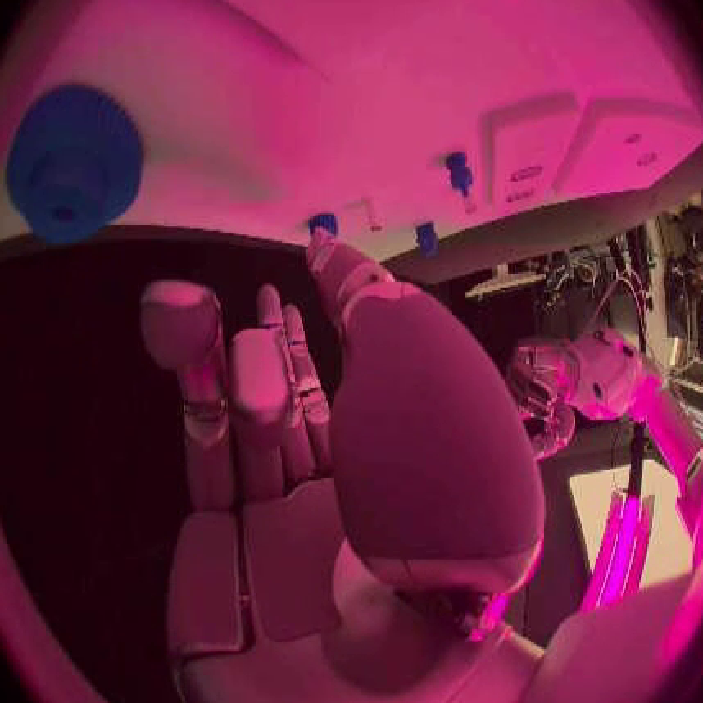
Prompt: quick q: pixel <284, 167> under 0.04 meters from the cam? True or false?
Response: False

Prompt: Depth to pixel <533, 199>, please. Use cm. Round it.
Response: 15 centimeters

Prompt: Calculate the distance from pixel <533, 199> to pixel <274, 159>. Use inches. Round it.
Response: 9 inches

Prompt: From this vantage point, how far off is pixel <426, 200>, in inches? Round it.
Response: 6 inches

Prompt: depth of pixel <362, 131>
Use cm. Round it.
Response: 8 centimeters

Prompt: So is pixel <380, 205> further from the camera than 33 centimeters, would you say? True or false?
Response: False

